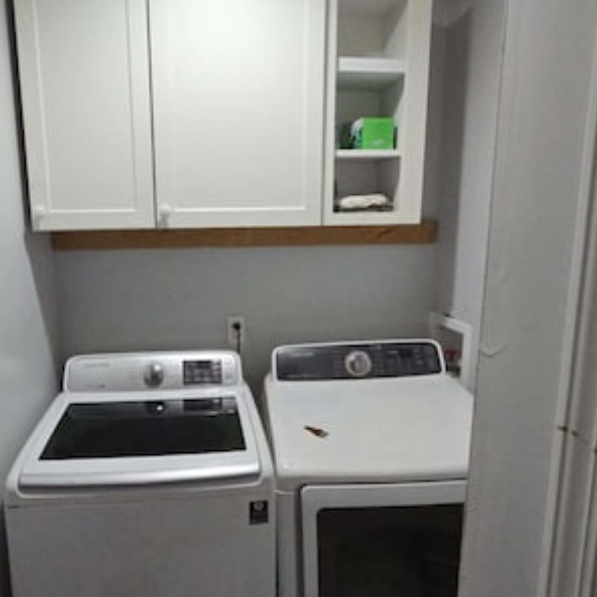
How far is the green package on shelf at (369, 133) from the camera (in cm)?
148.0
